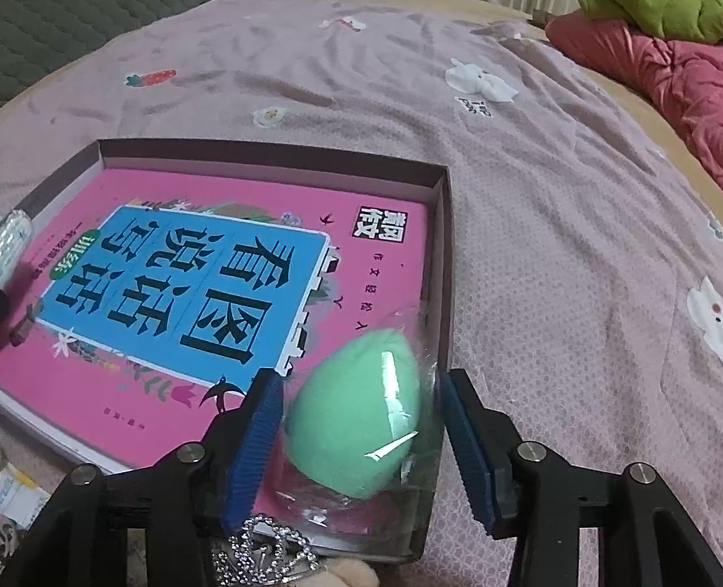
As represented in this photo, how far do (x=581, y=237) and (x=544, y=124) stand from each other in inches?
7.38

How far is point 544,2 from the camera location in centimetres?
174.3

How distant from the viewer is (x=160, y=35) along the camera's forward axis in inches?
20.01

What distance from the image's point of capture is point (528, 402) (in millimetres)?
163

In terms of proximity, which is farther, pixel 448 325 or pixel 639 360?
pixel 639 360

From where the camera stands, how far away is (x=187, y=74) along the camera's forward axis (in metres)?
0.394

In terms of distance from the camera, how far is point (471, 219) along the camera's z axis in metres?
0.243

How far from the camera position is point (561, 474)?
66 millimetres

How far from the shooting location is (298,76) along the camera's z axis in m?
0.379

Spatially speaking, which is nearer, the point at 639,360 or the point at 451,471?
the point at 451,471

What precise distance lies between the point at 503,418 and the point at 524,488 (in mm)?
23

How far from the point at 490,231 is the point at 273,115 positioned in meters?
0.223

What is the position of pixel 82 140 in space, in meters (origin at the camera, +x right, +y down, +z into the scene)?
(-0.291, -0.154, 0.298)

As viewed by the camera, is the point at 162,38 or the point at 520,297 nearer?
the point at 520,297

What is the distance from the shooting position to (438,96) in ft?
1.197

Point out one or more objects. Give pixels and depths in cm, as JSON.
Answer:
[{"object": "wrapped green sponge", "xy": [357, 422], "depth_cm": 11.0}]

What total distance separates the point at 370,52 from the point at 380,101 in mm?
180

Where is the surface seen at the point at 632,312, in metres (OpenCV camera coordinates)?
(0.170, 0.014, 0.199)
